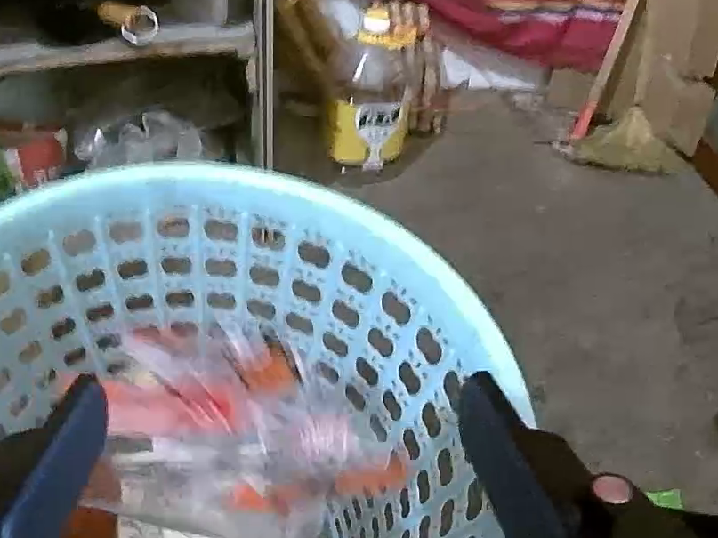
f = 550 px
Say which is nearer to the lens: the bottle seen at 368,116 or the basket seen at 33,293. the basket
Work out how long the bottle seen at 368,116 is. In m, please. 0.318 m
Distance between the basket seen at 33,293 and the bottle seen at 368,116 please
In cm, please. 81.0 cm
